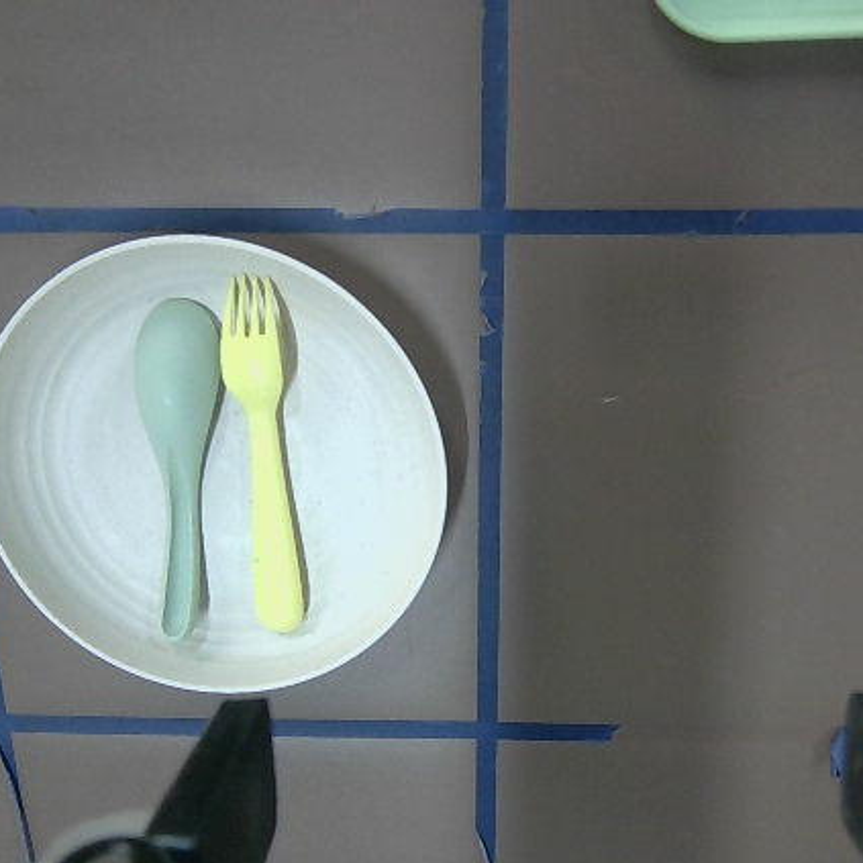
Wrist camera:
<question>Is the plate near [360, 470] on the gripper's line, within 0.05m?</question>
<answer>no</answer>
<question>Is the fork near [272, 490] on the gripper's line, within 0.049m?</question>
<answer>no</answer>
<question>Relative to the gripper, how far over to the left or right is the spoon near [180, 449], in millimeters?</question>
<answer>It's 147mm left.</answer>
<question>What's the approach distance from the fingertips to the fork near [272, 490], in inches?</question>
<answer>Roughly 9.9in.</answer>
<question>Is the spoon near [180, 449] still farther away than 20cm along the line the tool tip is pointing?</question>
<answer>yes</answer>
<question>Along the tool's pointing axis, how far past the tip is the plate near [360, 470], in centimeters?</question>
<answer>Around 26.1cm to go.</answer>
